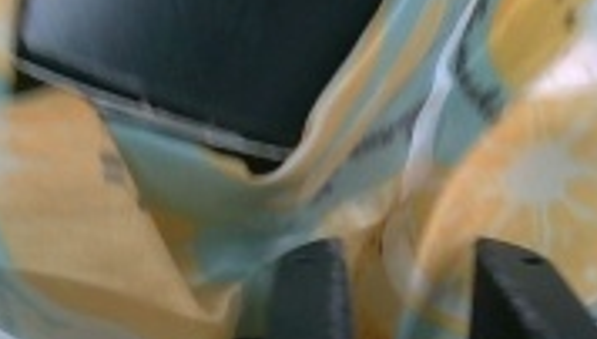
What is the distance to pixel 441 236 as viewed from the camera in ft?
0.329

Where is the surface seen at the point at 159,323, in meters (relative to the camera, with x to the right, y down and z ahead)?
(-0.018, 0.021, 0.097)

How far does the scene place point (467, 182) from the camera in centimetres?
10.0

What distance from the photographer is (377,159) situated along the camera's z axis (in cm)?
11.0

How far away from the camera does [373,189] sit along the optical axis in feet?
0.359

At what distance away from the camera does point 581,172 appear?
10.1 centimetres

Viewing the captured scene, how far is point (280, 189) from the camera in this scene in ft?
0.363

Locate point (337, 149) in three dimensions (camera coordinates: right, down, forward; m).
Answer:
(0.006, -0.003, 0.111)

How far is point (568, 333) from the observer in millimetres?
73

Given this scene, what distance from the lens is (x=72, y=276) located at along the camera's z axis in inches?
3.87

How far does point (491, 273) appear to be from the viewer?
0.286ft
